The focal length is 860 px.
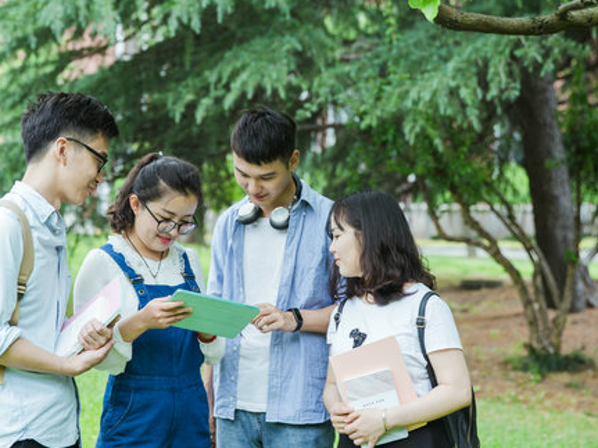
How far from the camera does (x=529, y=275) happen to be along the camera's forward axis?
18170 millimetres

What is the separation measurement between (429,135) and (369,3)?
192 cm

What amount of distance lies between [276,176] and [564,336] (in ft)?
27.0

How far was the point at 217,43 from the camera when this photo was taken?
26.0 ft

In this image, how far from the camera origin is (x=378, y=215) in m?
2.76

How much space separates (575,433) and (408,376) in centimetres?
472

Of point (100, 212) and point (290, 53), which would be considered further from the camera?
point (100, 212)

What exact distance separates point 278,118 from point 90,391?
5.30m

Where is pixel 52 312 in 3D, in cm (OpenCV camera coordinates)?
(-72, 26, 247)

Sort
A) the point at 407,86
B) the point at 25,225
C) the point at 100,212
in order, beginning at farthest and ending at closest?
the point at 100,212, the point at 407,86, the point at 25,225

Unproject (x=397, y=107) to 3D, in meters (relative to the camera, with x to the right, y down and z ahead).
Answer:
(0.82, -0.98, 7.21)

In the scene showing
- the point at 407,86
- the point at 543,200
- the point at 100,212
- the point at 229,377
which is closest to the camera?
the point at 229,377

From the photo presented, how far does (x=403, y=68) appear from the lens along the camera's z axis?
7.43 m

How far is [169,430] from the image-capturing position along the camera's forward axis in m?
2.80

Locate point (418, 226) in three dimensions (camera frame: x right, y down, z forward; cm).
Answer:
(451, 11, 3249)

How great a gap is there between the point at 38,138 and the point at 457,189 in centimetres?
608

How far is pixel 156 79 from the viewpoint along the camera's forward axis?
8230mm

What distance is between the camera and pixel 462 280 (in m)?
15.8

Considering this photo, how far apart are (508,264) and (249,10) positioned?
136 inches

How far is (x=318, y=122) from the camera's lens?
937cm

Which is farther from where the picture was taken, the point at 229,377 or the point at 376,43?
the point at 376,43

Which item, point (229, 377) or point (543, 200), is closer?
point (229, 377)

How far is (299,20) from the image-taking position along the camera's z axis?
7.79 meters
